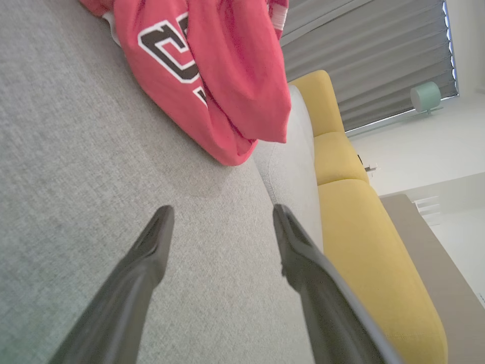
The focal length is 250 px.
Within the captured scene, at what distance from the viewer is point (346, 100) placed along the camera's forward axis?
3481mm

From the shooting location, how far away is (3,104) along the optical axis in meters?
0.10

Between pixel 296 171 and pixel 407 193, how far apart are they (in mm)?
1450

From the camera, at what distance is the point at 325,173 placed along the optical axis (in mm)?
1859

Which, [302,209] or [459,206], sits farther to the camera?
[459,206]

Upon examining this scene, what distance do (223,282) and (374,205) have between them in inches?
54.48

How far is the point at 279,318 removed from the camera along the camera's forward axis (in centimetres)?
27.9

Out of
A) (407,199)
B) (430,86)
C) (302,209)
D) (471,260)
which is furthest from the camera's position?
(430,86)

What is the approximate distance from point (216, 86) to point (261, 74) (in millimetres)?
33

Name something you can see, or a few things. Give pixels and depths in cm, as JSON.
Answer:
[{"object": "garment", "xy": [211, 75], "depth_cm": 17.7}]

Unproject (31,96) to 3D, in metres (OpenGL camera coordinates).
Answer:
(-0.101, 0.042, -0.110)

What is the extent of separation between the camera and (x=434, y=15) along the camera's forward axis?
2940mm

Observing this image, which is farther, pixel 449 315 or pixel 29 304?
pixel 449 315

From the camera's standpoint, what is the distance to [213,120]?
0.661 feet

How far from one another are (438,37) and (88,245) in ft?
13.53

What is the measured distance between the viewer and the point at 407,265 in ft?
3.16

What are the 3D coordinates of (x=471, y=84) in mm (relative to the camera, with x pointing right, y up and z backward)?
(2754, 1174, -3116)

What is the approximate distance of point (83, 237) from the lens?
0.377 feet
